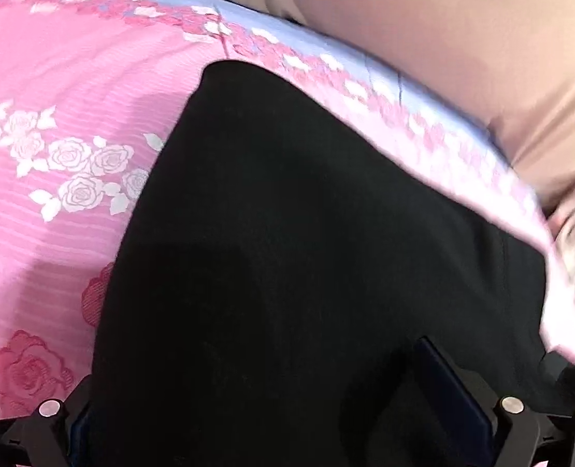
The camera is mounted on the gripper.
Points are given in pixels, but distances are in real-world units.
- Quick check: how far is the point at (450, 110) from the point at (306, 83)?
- 385mm.
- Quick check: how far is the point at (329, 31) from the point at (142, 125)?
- 385mm.
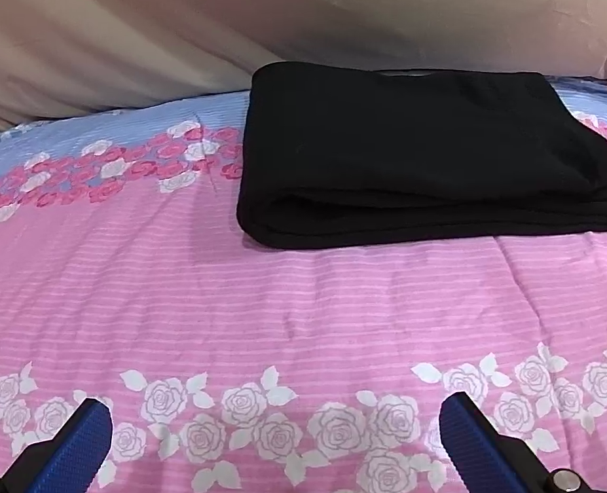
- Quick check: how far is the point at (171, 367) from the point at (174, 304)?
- 44mm.
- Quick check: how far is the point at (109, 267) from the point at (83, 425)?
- 185mm.
